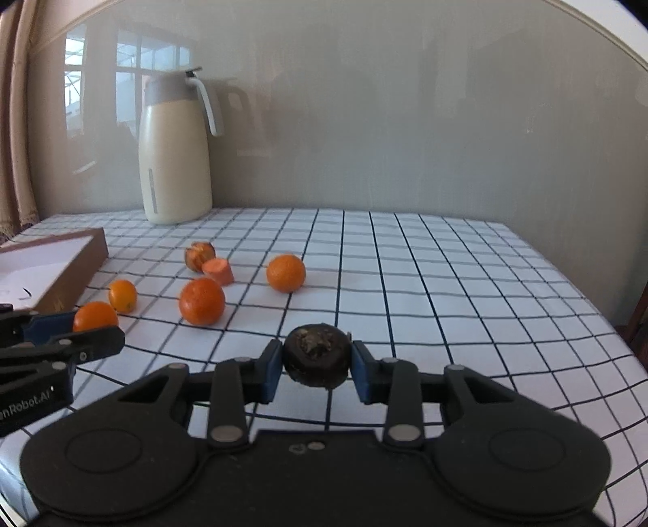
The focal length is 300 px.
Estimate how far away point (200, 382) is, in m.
0.086
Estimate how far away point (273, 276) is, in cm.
29.5
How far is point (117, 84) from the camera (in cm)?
46.5
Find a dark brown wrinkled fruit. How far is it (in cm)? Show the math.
Pixel: (317, 356)
Edges: (311, 387), (322, 323)
Apparent span = √((322 - 311)² + (387 - 323)²) = 65 px
Real span ≈ 3.1 cm
Depth = focal length · real span / apparent span = 300 · 3.1 / 65 = 14.3 cm
